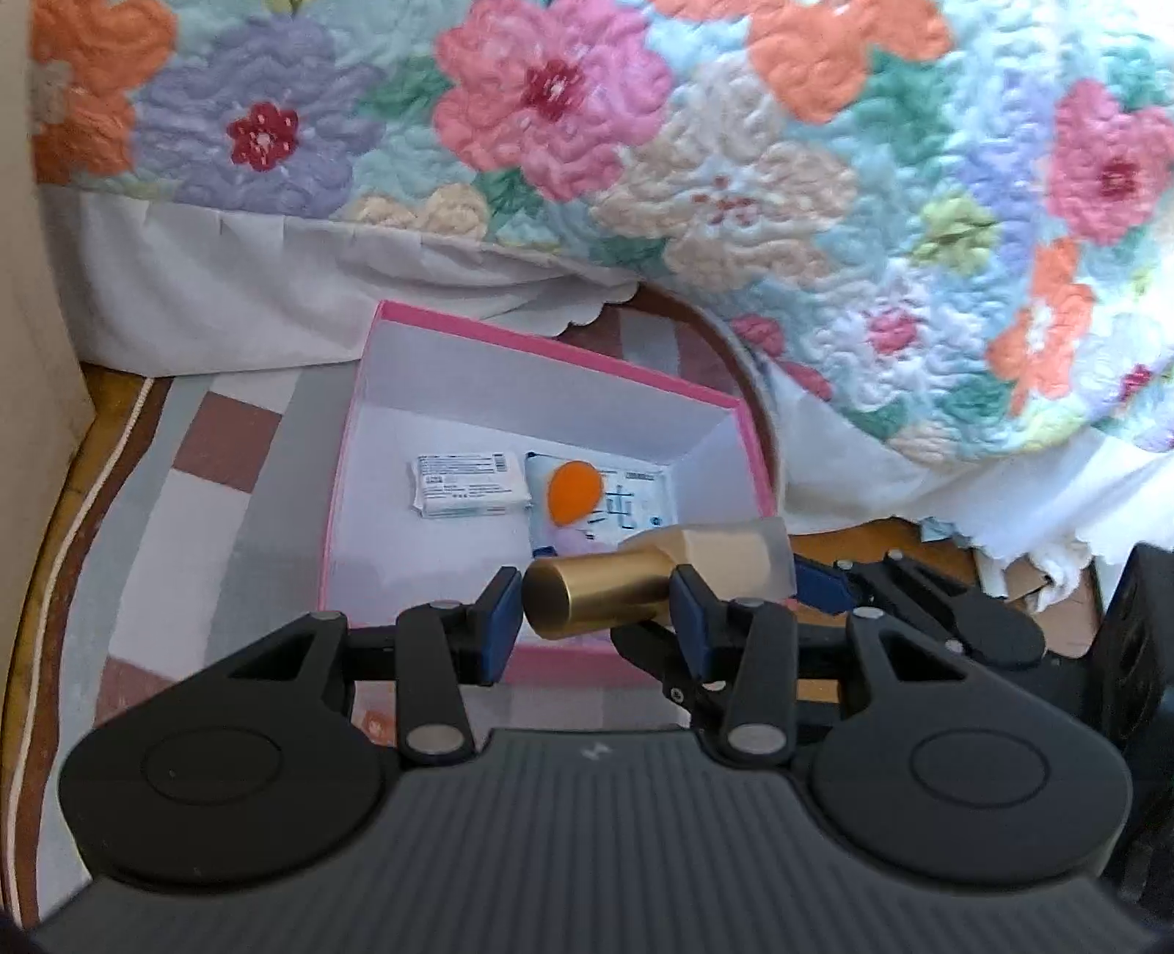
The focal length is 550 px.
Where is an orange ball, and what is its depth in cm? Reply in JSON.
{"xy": [574, 492], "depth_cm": 37.3}
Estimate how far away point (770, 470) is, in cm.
45.4
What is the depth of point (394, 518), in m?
0.34
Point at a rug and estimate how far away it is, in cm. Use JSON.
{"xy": [184, 529], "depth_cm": 26.9}
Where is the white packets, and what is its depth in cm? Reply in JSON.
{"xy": [470, 485], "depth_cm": 36.1}
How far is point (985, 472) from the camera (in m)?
0.53
